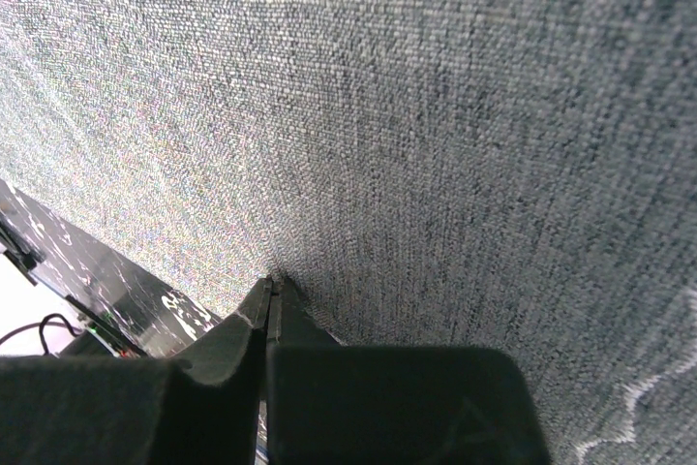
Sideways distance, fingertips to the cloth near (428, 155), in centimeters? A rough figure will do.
Right: 3 cm
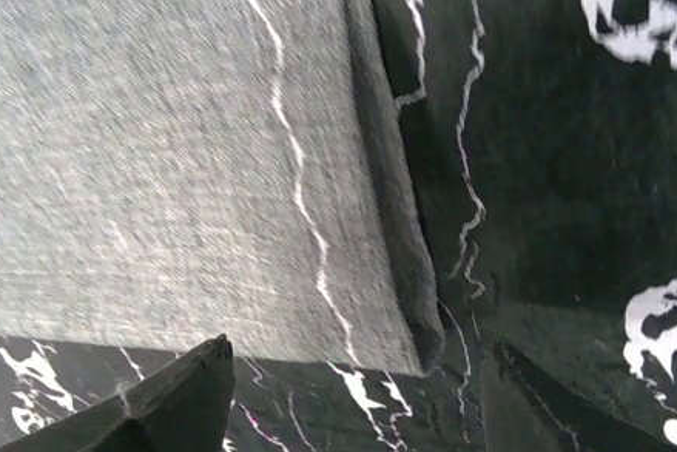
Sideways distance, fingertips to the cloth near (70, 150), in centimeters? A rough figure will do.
Left: 8 cm
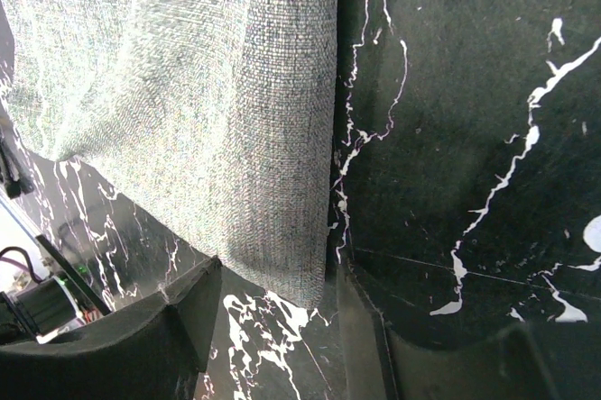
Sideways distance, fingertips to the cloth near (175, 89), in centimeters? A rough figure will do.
Left: 4 cm
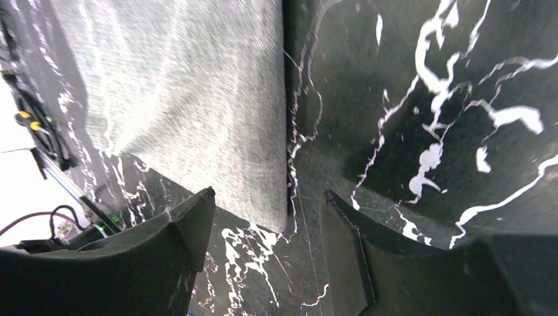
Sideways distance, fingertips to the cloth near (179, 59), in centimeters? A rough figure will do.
Left: 5 cm
